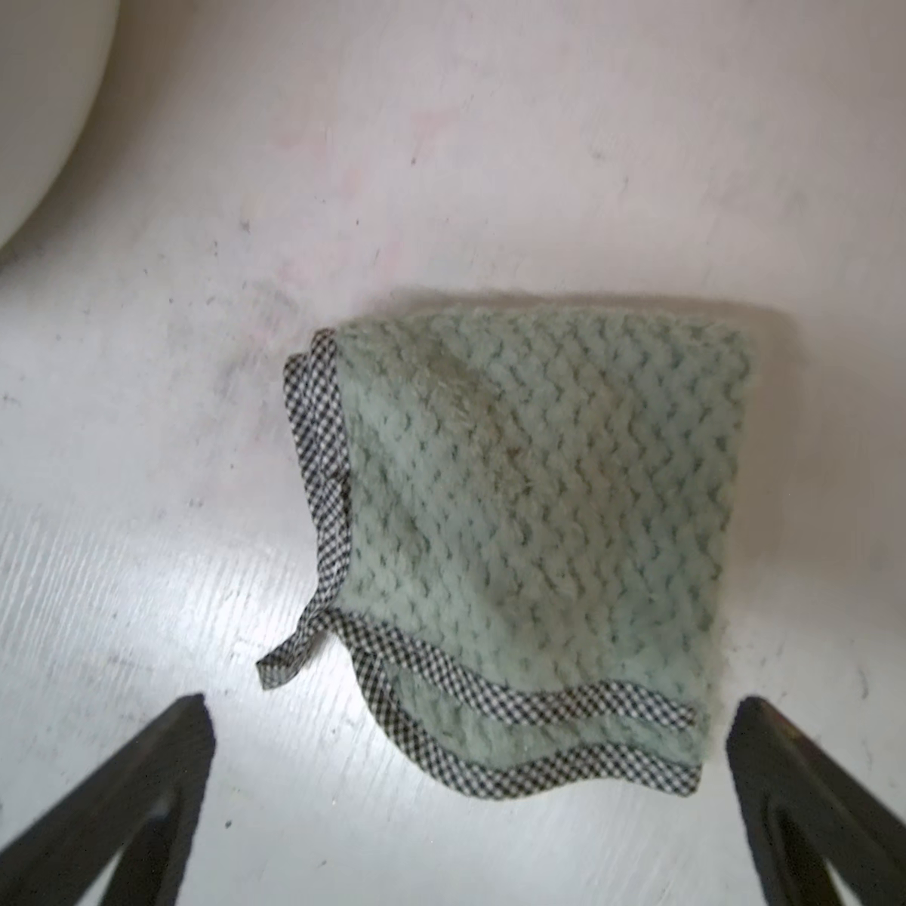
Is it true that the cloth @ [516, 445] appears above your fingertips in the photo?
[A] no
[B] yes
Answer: [B]
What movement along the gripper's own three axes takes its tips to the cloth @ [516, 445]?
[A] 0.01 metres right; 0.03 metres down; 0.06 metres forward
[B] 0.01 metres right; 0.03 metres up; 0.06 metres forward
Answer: [B]
